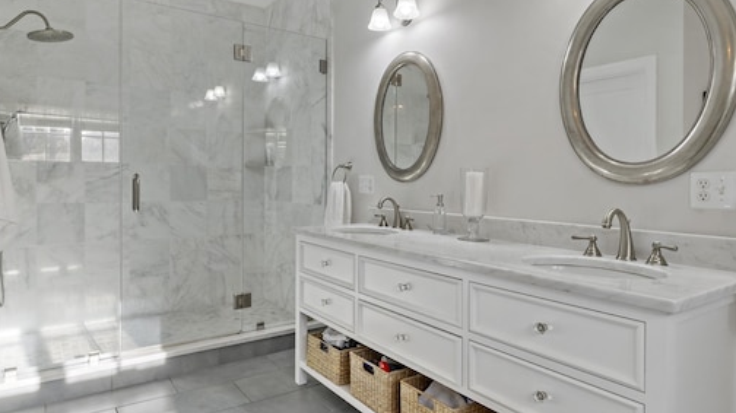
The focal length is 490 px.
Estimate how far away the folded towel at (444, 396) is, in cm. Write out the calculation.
Opposite edges: (429, 383), (469, 404)
True size ≈ 16.8 cm
Size in the image = sqrt((469 - 429)^2 + (404 - 383)^2) = 45 px
Depth = focal length * true size / size in the image = 490 * 16.8 / 45 = 182.9 cm
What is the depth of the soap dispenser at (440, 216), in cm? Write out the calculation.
Opposite edges: (441, 193), (439, 233)
True size ≈ 19.2 cm
Size in the image = sqrt((441 - 439)^2 + (233 - 193)^2) = 40 px
Depth = focal length * true size / size in the image = 490 * 19.2 / 40 = 235.2 cm
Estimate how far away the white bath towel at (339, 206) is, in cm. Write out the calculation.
Opposite edges: (340, 180), (337, 226)
True size ≈ 28.1 cm
Size in the image = sqrt((340 - 337)^2 + (226 - 180)^2) = 46 px
Depth = focal length * true size / size in the image = 490 * 28.1 / 46 = 299.3 cm
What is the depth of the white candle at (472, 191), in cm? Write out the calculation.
Opposite edges: (475, 171), (473, 218)
True size ≈ 20.1 cm
Size in the image = sqrt((475 - 473)^2 + (218 - 171)^2) = 47 px
Depth = focal length * true size / size in the image = 490 * 20.1 / 47 = 209.6 cm
